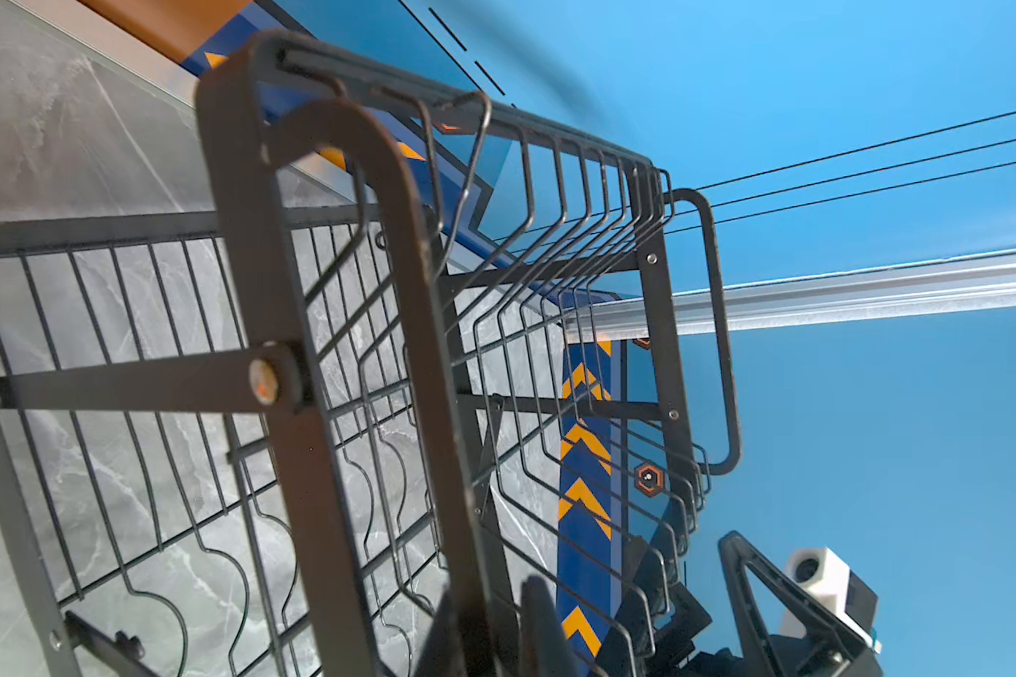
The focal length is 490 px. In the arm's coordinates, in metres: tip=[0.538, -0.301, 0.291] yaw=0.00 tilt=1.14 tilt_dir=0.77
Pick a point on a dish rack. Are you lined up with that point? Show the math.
Dish rack: at (312, 438)
Where the gripper would land, going straight down: (35, 512)
Gap right in the image ≈ -0.030 m, after correcting for the viewing angle (in raw pixels, the point is right of the landing spot)
Gap up in the image ≈ 0.030 m
Image right, in the arm's axes = (cos(yaw), sin(yaw)) = (cos(0.00), sin(0.00)) = (1.000, 0.000)
Image up, in the arm's axes = (-sin(yaw), cos(yaw)) = (0.000, 1.000)
Move = gap right × image right + gap up × image up = -0.030 × (1.000, 0.000) + 0.030 × (0.000, 1.000) = (-0.030, 0.030) m
Target = tip + move = (0.538, -0.301) + (-0.030, 0.030) = (0.508, -0.271) m
Distance to move = √((-0.030)² + 0.030²) = 0.042 m
Lined up (within 0.02 m)? 0.042 ≥ 0.02, so no
